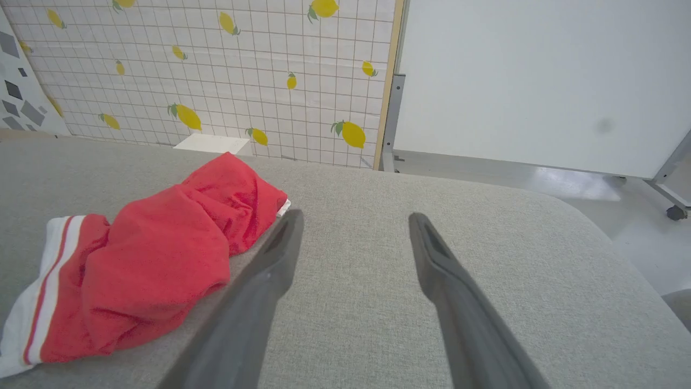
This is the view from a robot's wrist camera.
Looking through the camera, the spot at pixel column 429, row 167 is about 1.196 meters away.
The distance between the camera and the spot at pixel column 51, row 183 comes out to 0.337 meters.
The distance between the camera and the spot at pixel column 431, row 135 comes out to 1.092 meters.
